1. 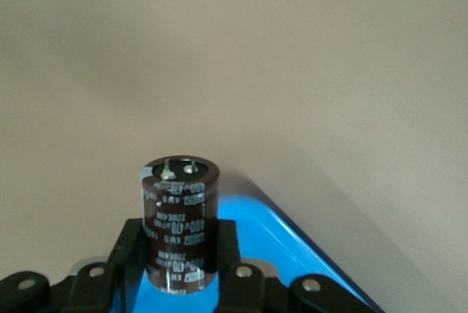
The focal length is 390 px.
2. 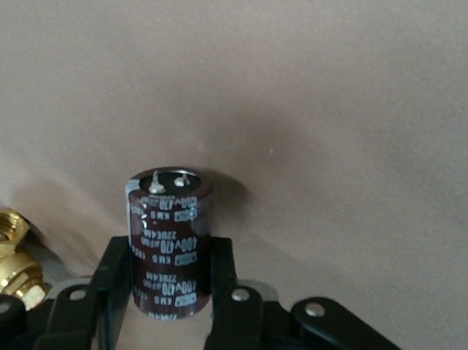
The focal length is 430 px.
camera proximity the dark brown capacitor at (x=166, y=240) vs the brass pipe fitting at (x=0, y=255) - The dark brown capacitor
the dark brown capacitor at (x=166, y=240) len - 5.2 cm
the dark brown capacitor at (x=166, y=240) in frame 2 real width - 2.7 cm
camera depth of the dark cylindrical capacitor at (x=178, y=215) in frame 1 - 13.4 cm
